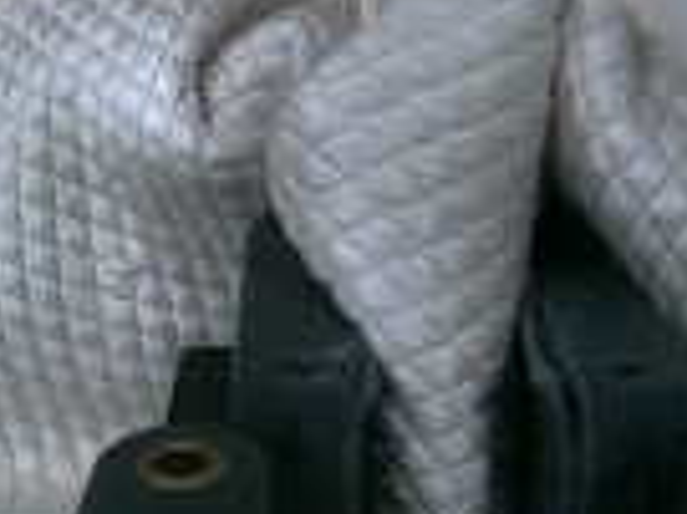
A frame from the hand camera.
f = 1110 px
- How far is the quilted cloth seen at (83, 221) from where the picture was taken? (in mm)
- 97 mm.
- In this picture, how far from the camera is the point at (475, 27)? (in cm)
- 8.2 cm.
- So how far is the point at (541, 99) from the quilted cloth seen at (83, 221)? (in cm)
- 4.1 cm.
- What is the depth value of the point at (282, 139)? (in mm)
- 86 mm.
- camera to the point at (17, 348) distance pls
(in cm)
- 10.3 cm.
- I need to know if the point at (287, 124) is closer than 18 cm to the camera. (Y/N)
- Y.
